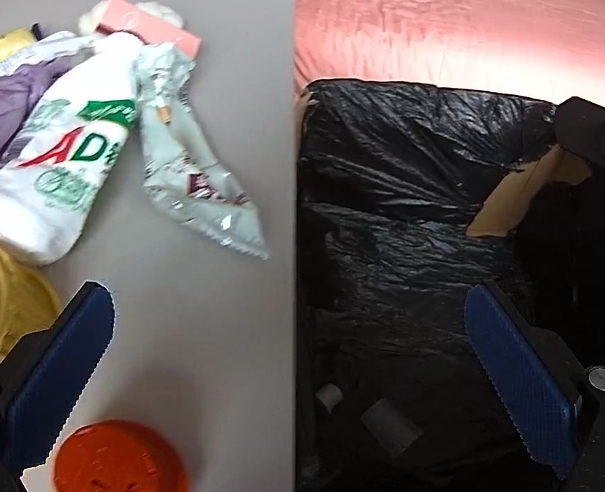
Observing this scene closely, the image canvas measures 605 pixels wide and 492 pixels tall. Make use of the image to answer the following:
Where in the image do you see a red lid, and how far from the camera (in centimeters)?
(121,481), 10.9 centimeters

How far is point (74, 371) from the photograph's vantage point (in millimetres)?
87

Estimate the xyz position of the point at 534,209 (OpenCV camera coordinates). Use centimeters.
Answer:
(30.3, -3.8, 51.2)

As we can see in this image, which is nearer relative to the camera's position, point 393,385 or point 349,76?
point 393,385

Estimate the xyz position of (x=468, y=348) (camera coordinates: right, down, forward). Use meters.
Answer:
(0.191, 0.123, 0.470)

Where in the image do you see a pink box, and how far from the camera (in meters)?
(153, 30), 0.228 meters

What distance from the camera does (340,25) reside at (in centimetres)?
83.2

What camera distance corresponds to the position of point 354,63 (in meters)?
0.872

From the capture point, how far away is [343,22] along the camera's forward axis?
838 mm

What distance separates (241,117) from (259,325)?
0.411 feet

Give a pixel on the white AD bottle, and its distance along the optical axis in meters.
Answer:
[58,164], 0.168 meters

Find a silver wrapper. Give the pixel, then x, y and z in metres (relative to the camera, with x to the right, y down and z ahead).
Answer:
[191, 178], at (-0.049, -0.029, 0.188)

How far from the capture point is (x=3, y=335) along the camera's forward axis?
12.4 cm

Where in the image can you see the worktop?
(219, 23)

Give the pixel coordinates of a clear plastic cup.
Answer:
(388, 424)

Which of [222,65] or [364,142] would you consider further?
[364,142]

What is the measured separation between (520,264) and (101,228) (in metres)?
0.517

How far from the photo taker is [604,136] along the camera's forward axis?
10.9 cm

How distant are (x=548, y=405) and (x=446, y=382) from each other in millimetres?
412

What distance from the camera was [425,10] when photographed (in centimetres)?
91.3

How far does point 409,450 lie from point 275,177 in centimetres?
33.7

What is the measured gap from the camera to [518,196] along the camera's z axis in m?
0.503

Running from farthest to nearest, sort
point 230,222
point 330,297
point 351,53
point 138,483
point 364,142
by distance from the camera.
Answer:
point 351,53, point 330,297, point 364,142, point 230,222, point 138,483
